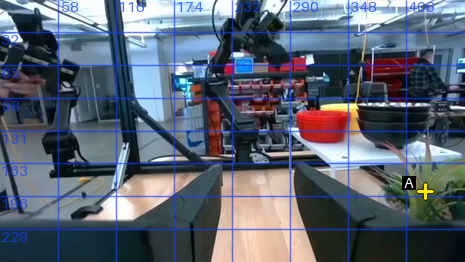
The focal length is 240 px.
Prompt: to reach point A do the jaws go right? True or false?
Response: True.

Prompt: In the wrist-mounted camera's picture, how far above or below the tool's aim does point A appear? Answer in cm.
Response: Down 8 centimeters.

